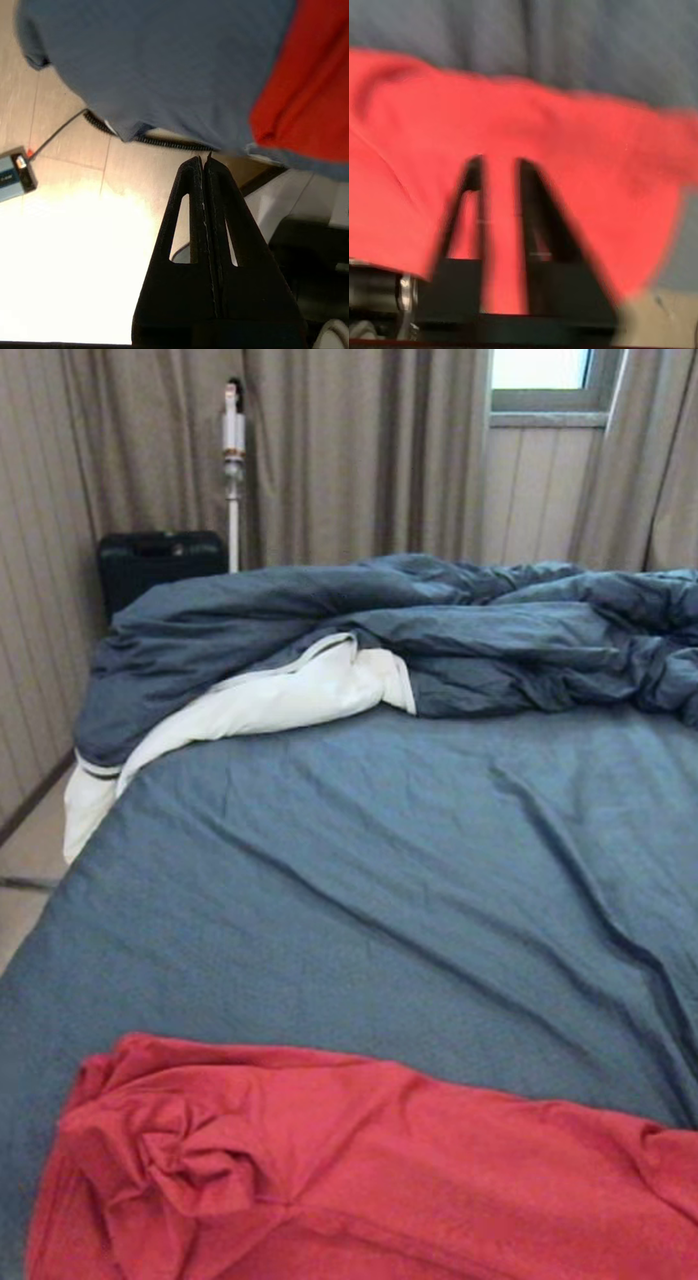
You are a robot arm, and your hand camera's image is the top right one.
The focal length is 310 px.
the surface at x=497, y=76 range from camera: 16 centimetres
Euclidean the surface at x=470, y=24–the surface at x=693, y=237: 17 centimetres
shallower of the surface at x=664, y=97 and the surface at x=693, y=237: the surface at x=664, y=97
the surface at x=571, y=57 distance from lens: 15 centimetres
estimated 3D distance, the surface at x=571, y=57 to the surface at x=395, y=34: 9 centimetres
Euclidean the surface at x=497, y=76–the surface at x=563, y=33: 4 centimetres
